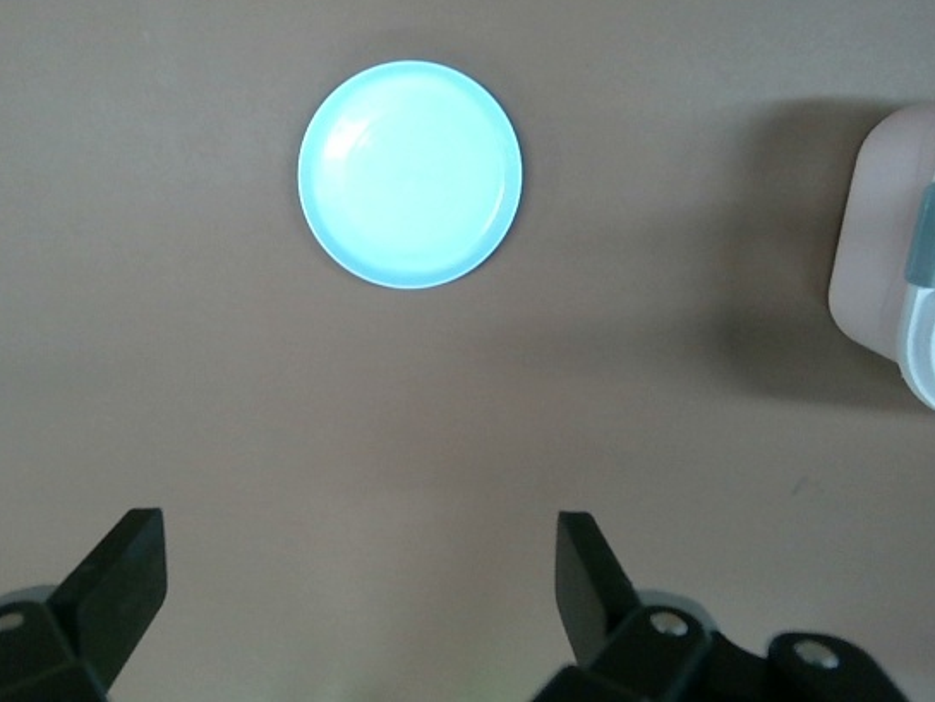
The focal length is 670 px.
Does the blue plate at 409,169 lie left or right of the jaws?
Right.

How far forward of the tool tip is the blue plate at 409,169, along the tool axis?
16.0 inches.

Say whether I should move up or down, in my camera's view, to point at the blue plate at 409,169.
Up.

